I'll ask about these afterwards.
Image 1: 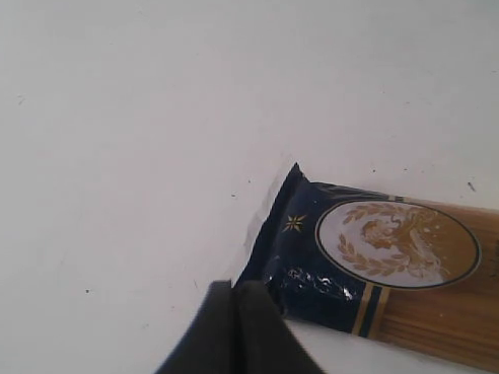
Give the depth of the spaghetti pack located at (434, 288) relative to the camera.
The spaghetti pack located at (434, 288) appears at a camera distance of 8.7 inches.
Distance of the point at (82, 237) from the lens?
Seen from the camera, the point at (82, 237) lies at a depth of 12.5 inches.
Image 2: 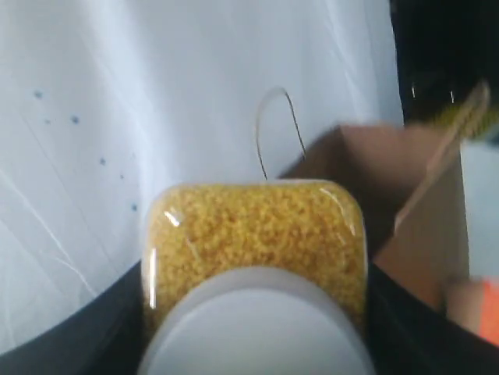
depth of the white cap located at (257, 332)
From the viewpoint of this photo, the white cap located at (257, 332) is 2.8 inches away.
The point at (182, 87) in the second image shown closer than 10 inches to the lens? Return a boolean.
false
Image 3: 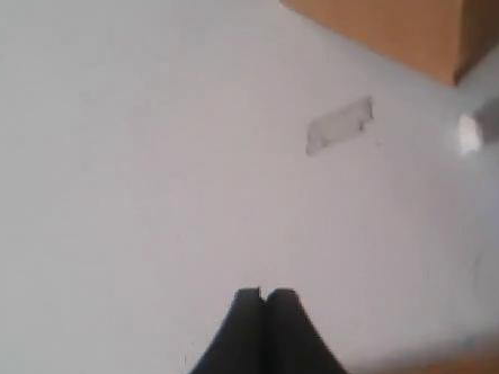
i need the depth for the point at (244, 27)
The estimated depth of the point at (244, 27) from the camera is 16.0 inches.
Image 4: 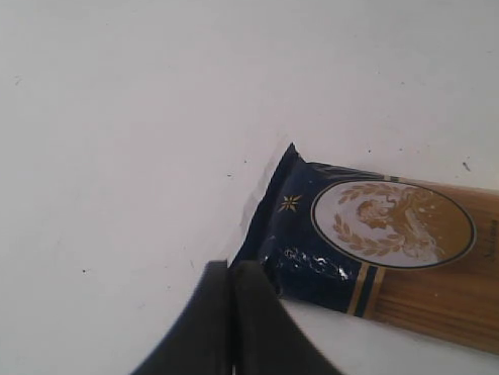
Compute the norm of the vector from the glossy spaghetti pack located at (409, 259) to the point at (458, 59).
Going straight from the glossy spaghetti pack located at (409, 259) to the point at (458, 59) covers 8.1 inches.
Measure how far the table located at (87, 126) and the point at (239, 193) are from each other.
As the crow flies, the table located at (87, 126) to the point at (239, 193) is 5.9 inches.
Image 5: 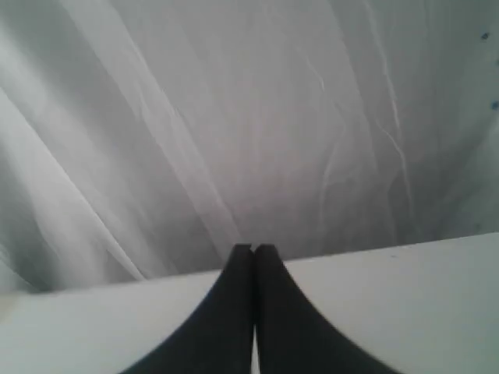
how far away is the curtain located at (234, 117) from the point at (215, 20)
Measured point to point, the point at (215, 20) and the curtain located at (234, 117) are 5.9 inches apart.
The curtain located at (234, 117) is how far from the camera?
The estimated depth of the curtain located at (234, 117) from the camera is 24.1 inches.
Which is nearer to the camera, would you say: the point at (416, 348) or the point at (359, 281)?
In this photo, of the point at (416, 348) and the point at (359, 281), the one closer to the camera is the point at (416, 348).
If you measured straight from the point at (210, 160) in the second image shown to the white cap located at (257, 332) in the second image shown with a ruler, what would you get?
As the crow flies, the point at (210, 160) in the second image shown to the white cap located at (257, 332) in the second image shown is 26.2 inches.
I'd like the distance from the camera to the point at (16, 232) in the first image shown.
The camera depth at the point at (16, 232) in the first image shown is 13.0 inches.
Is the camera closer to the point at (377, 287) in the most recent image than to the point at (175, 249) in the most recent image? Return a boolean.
true
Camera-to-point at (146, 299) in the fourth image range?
From the lens, the point at (146, 299) in the fourth image is about 10.6 inches away.
